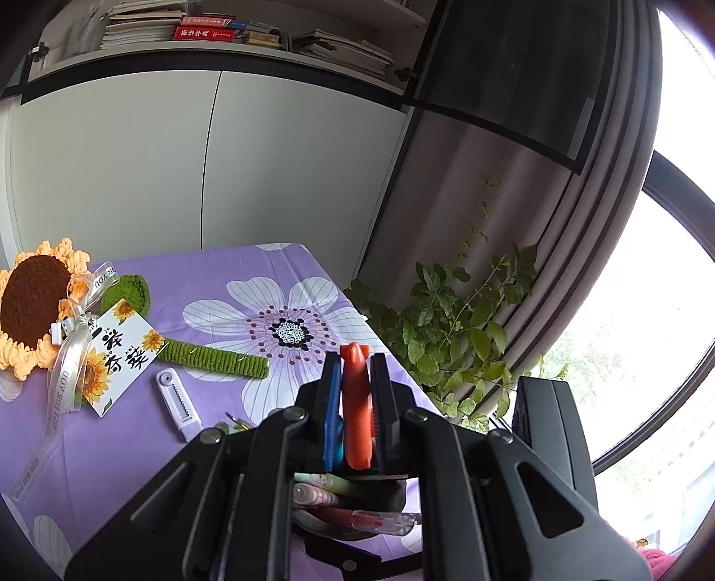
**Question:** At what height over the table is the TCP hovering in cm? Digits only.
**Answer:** 14.6

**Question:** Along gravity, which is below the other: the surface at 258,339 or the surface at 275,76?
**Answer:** surface at 258,339

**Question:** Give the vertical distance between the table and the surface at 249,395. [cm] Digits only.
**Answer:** 0.0

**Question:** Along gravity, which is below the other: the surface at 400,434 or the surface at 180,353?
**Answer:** surface at 180,353

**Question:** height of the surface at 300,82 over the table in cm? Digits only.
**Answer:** 30.7

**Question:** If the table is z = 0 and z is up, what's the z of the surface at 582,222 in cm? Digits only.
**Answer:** 25.9

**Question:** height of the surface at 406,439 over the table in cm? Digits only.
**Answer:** 17.1

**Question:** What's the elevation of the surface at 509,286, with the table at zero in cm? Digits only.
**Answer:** 2.8

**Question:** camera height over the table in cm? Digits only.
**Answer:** 24.6

